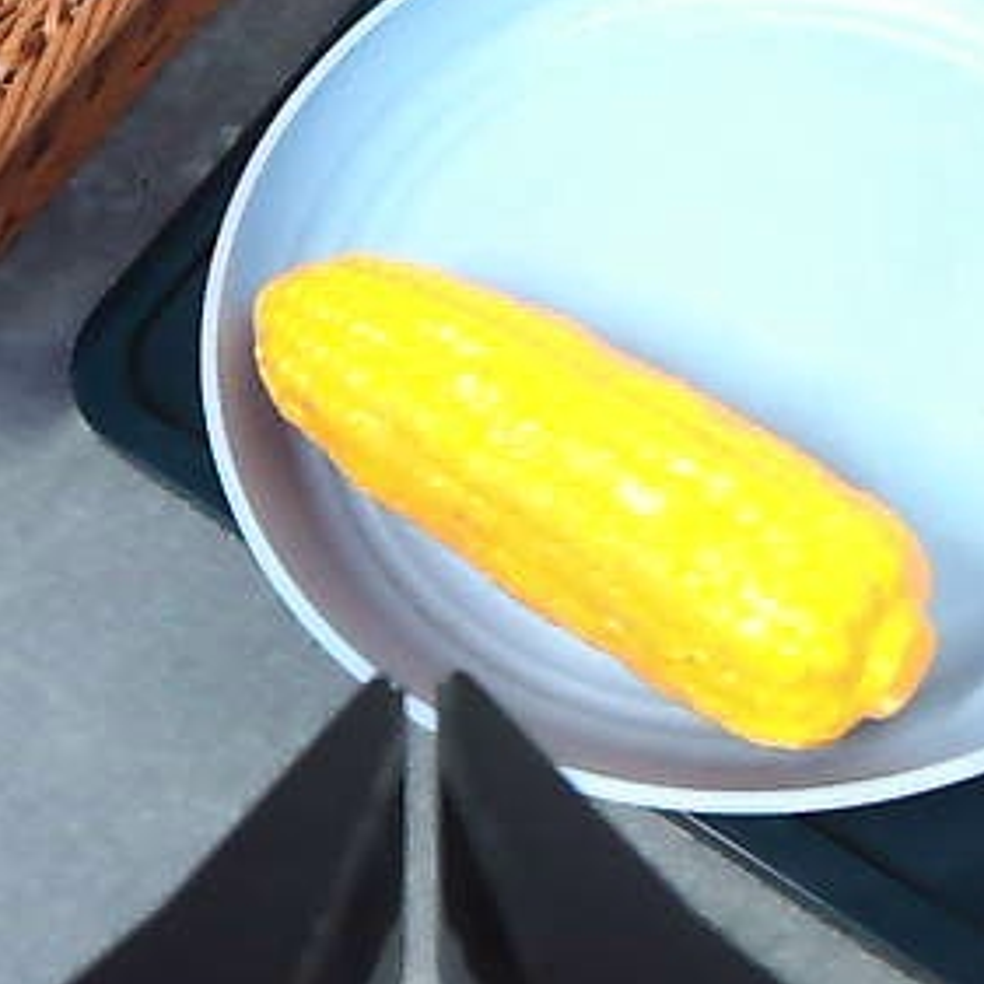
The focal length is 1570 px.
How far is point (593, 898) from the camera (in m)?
0.085
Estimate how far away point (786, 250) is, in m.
0.312
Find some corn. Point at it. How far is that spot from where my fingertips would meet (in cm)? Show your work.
Where the fingertips would meet: at (425, 721), depth ≈ 12.3 cm
Corn: at (670, 530), depth ≈ 23.9 cm
Ahead = object depth − fingertip depth = 23.9 − 12.3 = 11.6 cm
Right of the fingertips ≈ 3.8 cm
Down from the fingertips ≈ -0.1 cm
Straight-line distance = √(ahead² + right² + down²) = √(11.6² + 3.8² + (-0.1)²) = 12.2 cm
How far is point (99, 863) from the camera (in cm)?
28.4
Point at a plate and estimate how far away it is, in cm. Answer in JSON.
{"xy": [880, 152], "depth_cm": 31.7}
